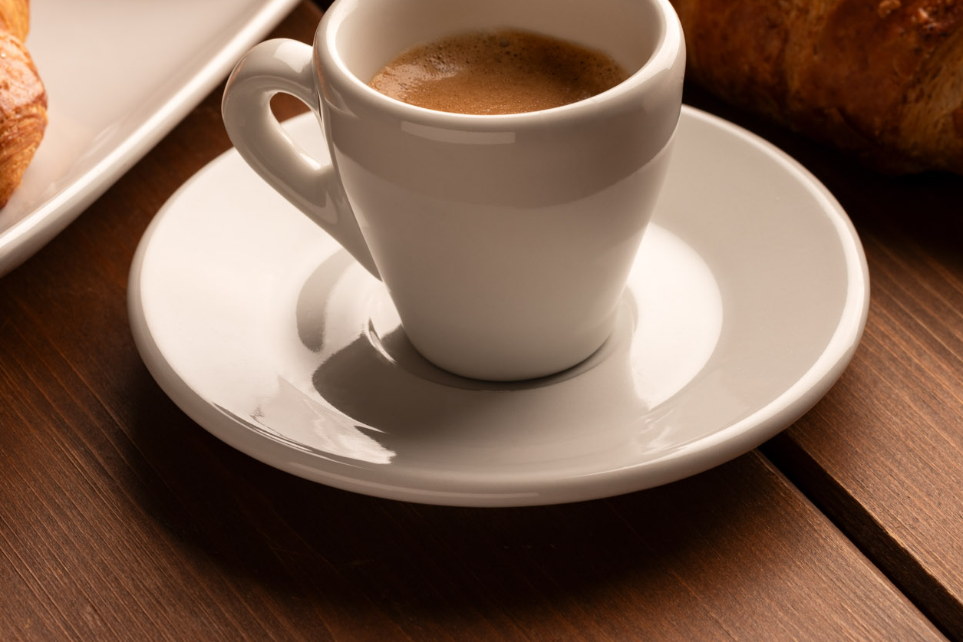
What depth does the camera see the white saucer at, in centimetres? Tell me briefly.
Answer:
Somewhere near 32.6 centimetres.
Estimate depth: the white espresso cup. [centimetres] Tell me briefly.
Answer:
31.5 centimetres or so.
Is it more than 57 centimetres from the camera to the surface at 801,232?
Answer:
No
distance camera the surface at 558,272
[centimetres] Tell me briefly.
Answer:
32.9 centimetres, roughly.
